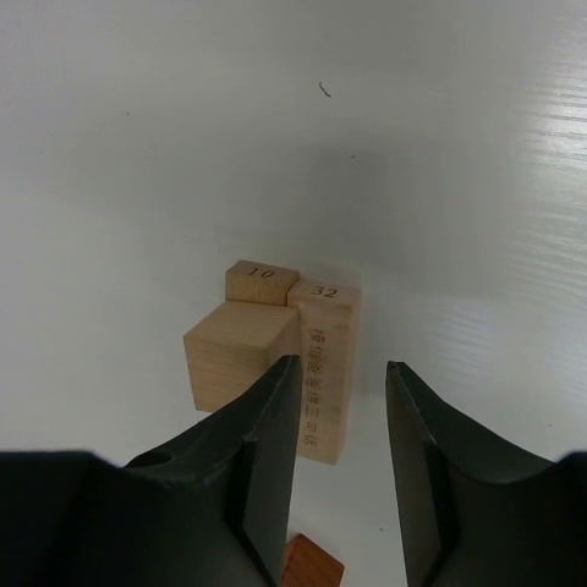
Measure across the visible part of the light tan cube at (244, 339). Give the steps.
Physical span ≈ 4.1 cm
Edge pixels: (190, 378), (289, 308)
Span in the image = √((289 - 190)² + (378 - 308)²) = 121 px
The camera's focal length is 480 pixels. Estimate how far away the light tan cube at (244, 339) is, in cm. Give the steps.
Depth = focal length × physical span / span in the image = 480 × 4.1 / 121 = 16.3 cm
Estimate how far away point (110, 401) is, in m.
0.24
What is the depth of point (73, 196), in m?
0.20
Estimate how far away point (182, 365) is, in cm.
21.7
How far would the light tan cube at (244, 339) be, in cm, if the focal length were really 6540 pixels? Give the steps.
Depth = focal length × physical span / span in the image = 6540 × 4.1 / 121 = 221.6 cm
